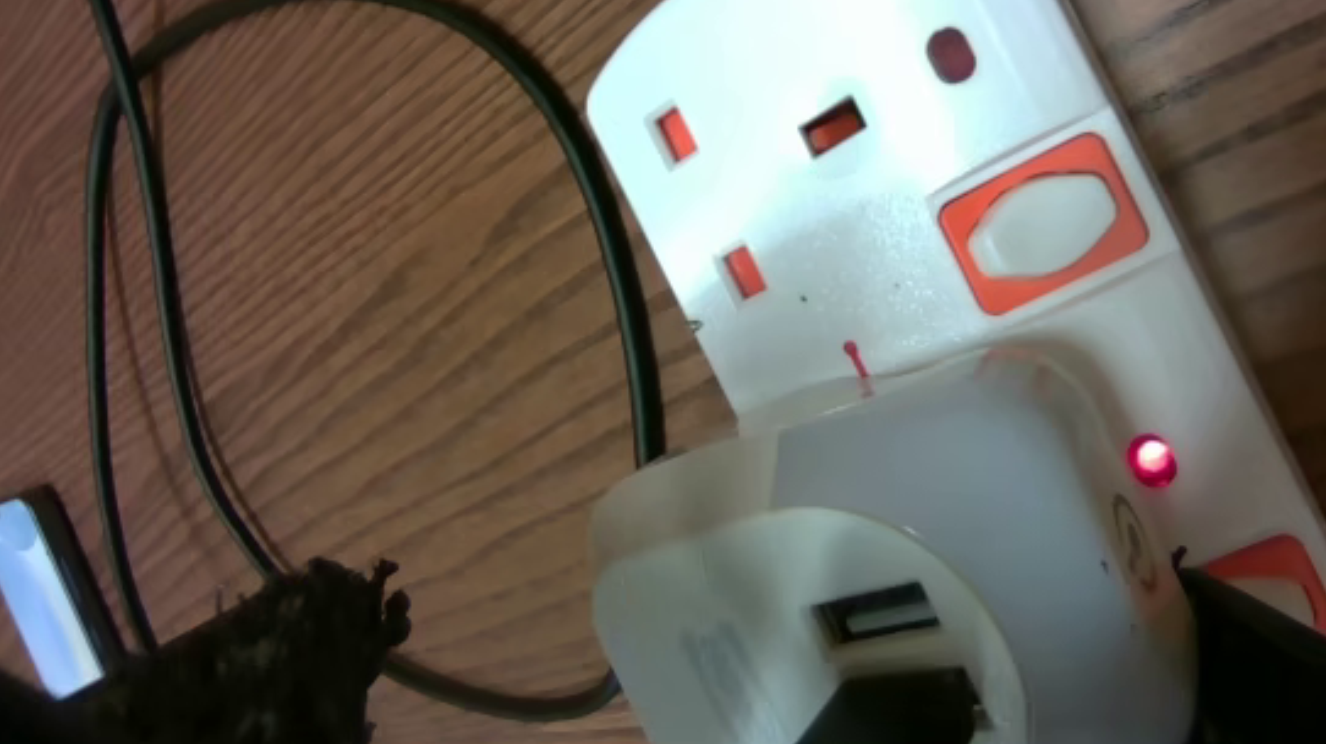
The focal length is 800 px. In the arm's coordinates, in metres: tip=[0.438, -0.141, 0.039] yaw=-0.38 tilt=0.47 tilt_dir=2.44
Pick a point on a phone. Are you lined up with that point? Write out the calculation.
Phone: at (47, 581)
Where the gripper would land: (769, 608)
Offset right in the image ≈ -0.347 m
Offset up in the image ≈ -0.133 m, ignoring height (the point only appears above the landing spot because of the viewpoint)
Image right, in the arm's axes = (cos(yaw), sin(yaw)) = (cos(-0.38), sin(-0.38)) = (0.929, -0.371)
Image up, in the arm's axes = (-sin(yaw), cos(yaw)) = (0.371, 0.929)
Move = offset right * image right + offset up * image up = -0.347 * (0.929, -0.371) + (-0.133) * (0.371, 0.929) = (-0.372, 0.005) m
Target = tip + move = (0.438, -0.141) + (-0.372, 0.005) = (0.066, -0.136) m
Distance to move = sqrt((-0.372)^2 + 0.005^2) = 0.372 m
Lined up (within 0.02 m)? 0.372 >= 0.02, so no
